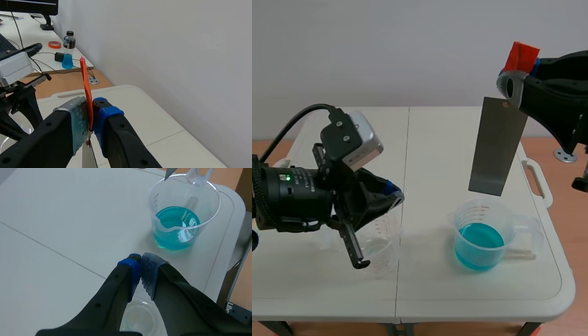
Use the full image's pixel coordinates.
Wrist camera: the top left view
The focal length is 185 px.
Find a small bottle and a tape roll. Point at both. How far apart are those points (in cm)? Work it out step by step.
Small bottle: pixel (67, 54), depth ≈ 108.7 cm
Tape roll: pixel (53, 44), depth ≈ 131.6 cm
Difference in the image plane ≈ 20.0 cm
Depth difference = 131.6 - 108.7 = 22.9 cm
Straight-line distance = √(difference in the image plane² + depth difference²) = √(20.0² + 22.9²) = 30.4 cm
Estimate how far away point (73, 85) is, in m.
1.019
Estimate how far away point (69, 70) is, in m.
1.121
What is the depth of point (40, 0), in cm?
125.6
